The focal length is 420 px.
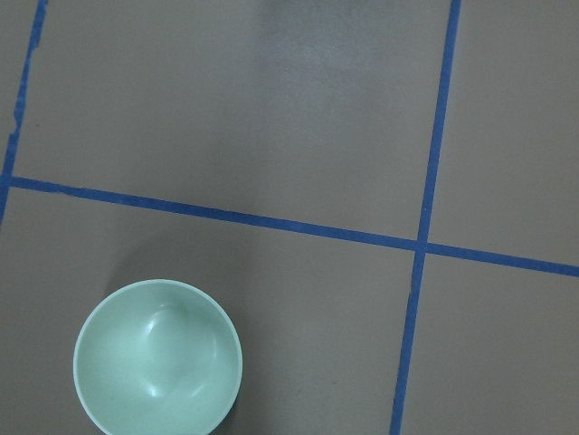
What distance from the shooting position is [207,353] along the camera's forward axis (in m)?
0.380

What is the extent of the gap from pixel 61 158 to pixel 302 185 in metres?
0.231

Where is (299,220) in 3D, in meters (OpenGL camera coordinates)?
(0.009, -0.004, -0.397)

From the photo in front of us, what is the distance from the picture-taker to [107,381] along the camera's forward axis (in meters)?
0.358

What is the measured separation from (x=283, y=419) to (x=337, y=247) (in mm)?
166

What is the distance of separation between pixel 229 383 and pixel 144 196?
18.7 centimetres

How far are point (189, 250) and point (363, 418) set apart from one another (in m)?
0.224

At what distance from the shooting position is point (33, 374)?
38.5 cm

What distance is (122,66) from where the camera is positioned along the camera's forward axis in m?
0.402

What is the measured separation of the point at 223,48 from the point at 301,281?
0.775 ft

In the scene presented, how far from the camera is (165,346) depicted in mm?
381

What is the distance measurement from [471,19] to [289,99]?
19.7 centimetres

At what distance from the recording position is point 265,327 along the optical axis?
391 millimetres

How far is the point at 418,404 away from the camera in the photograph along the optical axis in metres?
0.389

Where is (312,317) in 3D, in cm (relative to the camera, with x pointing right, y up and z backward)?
(2.1, -9.5, -39.2)

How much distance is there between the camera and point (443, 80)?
1.334ft

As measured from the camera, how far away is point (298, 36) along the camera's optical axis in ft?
1.335

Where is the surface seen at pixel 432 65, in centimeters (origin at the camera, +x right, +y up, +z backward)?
(13.9, 14.6, -40.7)
